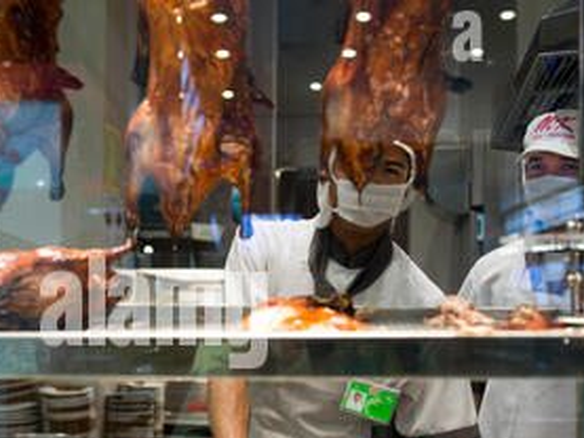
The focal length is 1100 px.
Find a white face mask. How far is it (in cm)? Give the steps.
Position in the image: (372, 198)
Opposite edges: (336, 207), (414, 192)
Apparent size = sqrt((414 - 336)**2 + (207 - 192)**2) = 79 px
Physical size ~ 13.8 cm
Distance from the camera = focal length * physical size / apparent size = 1100 * 13.8 / 79 = 192.2 cm
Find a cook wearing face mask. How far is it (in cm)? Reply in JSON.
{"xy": [528, 401], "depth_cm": 244.9}
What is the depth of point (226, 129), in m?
1.701
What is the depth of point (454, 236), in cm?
222.2
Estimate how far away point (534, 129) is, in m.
2.183
